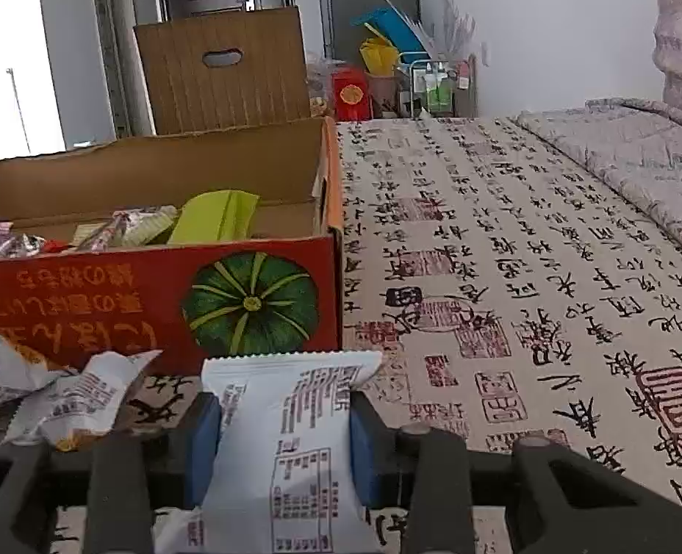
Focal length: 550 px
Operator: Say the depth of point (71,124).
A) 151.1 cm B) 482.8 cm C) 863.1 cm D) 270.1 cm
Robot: D
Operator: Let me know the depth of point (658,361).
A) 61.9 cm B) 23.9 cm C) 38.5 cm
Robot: B
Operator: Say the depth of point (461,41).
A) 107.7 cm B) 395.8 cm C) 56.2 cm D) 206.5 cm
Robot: D
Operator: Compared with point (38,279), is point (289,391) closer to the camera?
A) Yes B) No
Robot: A
